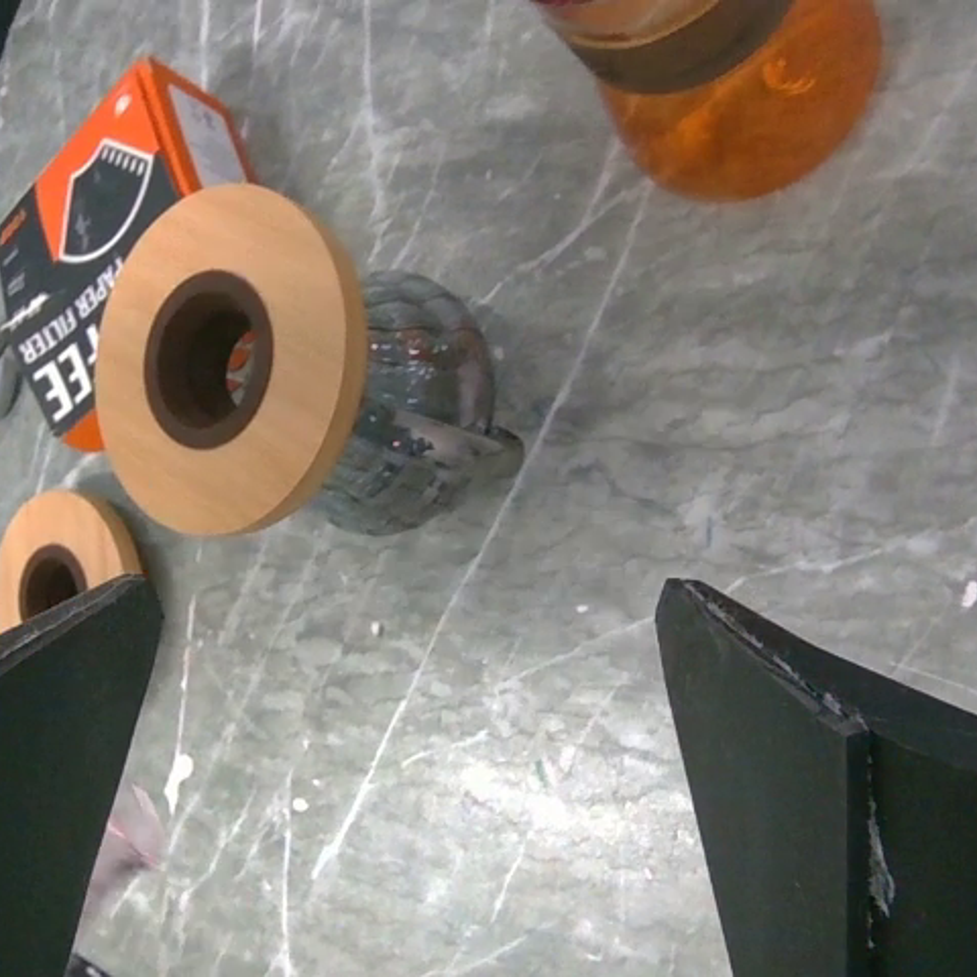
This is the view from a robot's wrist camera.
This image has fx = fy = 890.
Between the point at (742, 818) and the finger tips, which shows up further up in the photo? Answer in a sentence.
The finger tips are further up in the photo.

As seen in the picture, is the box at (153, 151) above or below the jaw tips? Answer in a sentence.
The box at (153, 151) appears above the jaw tips in the picture.

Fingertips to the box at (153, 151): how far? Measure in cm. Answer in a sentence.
That's about 32.2 centimeters.

